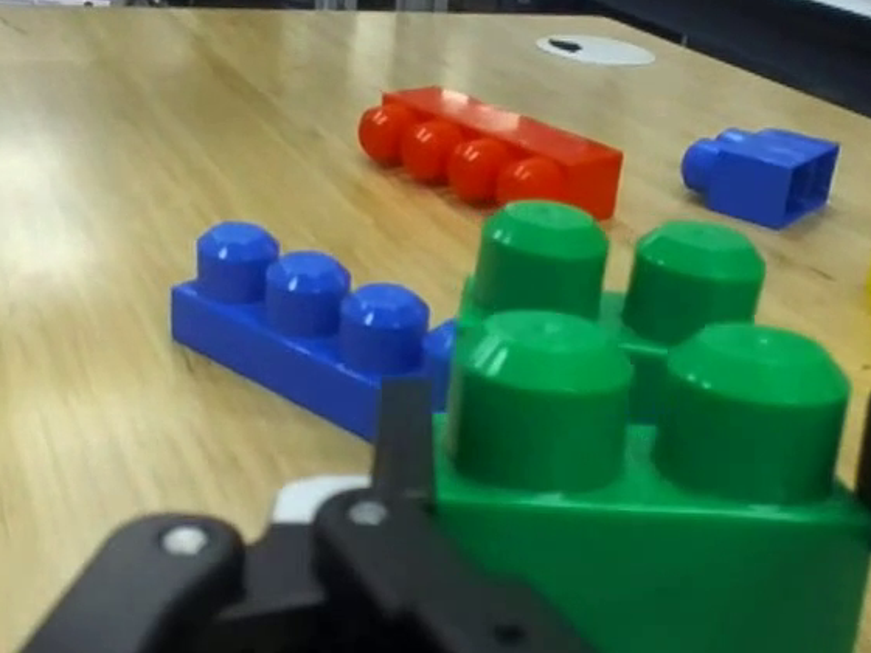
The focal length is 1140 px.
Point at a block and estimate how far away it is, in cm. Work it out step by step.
Position in the image: (508, 160)
Opposite edges: (366, 113), (615, 201)
Apparent size = √((615 - 366)² + (201 - 113)²) = 264 px
Actual size ≈ 13.1 cm
Depth = focal length × actual size / apparent size = 1140 × 13.1 / 264 = 56.6 cm
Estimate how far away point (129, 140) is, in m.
0.565
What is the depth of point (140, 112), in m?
0.606
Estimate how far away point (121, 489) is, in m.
0.295
